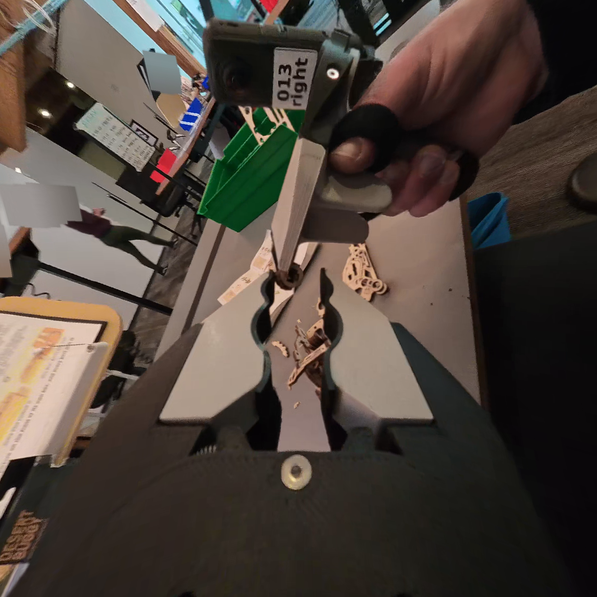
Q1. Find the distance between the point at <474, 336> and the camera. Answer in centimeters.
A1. 19.2 cm

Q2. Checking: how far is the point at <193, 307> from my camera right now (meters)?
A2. 0.643 m

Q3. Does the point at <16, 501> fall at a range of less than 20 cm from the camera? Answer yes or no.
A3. No

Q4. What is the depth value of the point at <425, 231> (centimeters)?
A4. 25.8 cm

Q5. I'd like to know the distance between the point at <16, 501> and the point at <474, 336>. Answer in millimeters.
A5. 467 mm

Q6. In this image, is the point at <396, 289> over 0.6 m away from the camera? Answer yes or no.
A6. No

